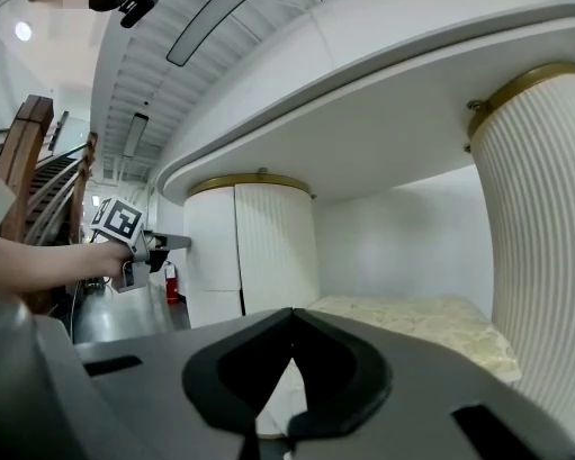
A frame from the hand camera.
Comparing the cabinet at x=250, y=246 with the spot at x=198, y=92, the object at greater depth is the spot at x=198, y=92.
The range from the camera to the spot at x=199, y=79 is 1.581 metres.
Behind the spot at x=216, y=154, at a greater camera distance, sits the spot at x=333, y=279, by 0.431 metres.
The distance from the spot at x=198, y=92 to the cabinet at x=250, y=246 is 2.633 metres.
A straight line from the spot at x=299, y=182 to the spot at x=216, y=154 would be 0.229 metres long.
